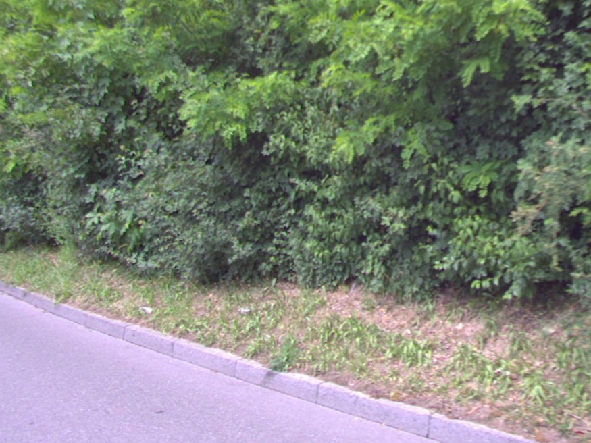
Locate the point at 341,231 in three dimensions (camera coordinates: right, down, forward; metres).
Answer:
(0.41, 0.09, 5.91)

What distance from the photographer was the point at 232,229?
6.83 metres

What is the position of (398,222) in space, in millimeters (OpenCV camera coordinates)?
(796, 7, 5121)

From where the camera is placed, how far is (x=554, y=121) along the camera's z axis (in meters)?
4.15

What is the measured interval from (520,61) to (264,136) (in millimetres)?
2858

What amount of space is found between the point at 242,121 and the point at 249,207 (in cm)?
85

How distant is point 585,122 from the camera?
386cm

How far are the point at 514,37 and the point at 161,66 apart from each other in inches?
155

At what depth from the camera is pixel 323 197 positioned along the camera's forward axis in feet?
19.6

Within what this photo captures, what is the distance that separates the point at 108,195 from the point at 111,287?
1090 millimetres

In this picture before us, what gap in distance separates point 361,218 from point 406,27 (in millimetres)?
1806

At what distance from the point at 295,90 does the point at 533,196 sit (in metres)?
2.39

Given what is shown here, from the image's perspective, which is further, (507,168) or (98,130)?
(98,130)

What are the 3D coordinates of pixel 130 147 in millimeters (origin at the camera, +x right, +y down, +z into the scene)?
(-1838, -834, 8066)

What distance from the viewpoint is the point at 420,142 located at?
15.4 feet

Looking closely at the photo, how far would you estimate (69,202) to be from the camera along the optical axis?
9146 mm

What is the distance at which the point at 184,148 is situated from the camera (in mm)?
7539

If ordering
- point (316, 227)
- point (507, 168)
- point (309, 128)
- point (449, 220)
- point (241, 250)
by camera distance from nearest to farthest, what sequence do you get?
point (507, 168), point (449, 220), point (309, 128), point (316, 227), point (241, 250)

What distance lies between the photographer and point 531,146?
428cm

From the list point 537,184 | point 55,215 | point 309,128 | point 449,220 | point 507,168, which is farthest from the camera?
point 55,215

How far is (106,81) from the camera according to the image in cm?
772

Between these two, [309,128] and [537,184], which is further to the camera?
[309,128]

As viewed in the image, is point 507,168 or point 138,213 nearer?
point 507,168
